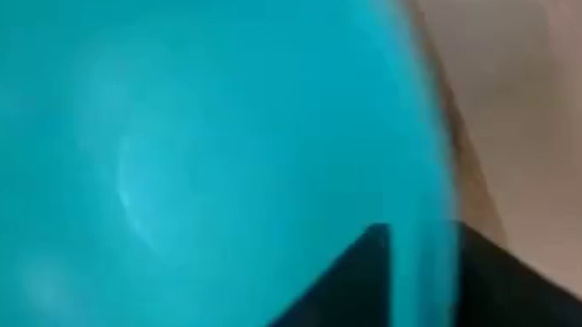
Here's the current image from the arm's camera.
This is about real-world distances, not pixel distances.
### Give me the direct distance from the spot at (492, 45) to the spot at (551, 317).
9.3 cm.

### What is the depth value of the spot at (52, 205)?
16.2 cm.

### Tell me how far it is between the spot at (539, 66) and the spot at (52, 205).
13.5 cm.

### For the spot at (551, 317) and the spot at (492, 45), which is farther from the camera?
The spot at (492, 45).

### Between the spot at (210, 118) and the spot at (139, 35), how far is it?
2.8 cm.

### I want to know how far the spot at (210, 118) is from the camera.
15.2 cm.

